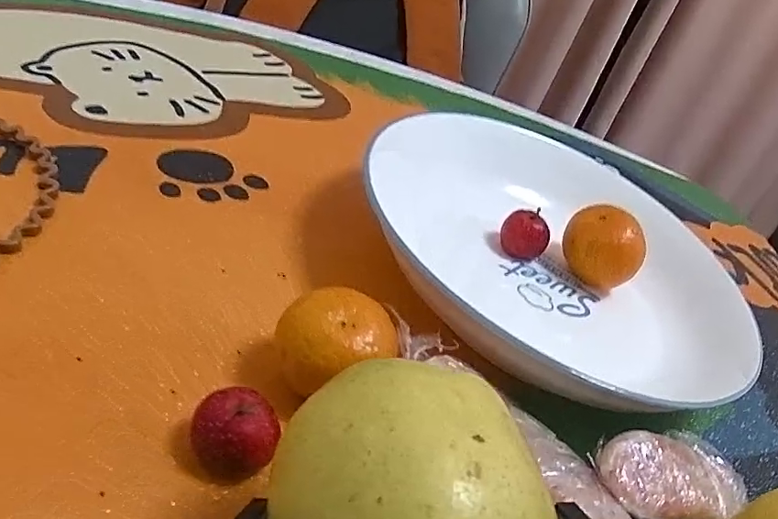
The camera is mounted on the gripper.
(1) Working up from the photo's lower edge, would the red fruit near 233,426 be met later than the tangerine near 330,331?
Solution: no
(2) Rejecting the object shown lower in the frame, which of the red fruit near 233,426 or the tangerine near 330,331 would be chosen?
Solution: the tangerine
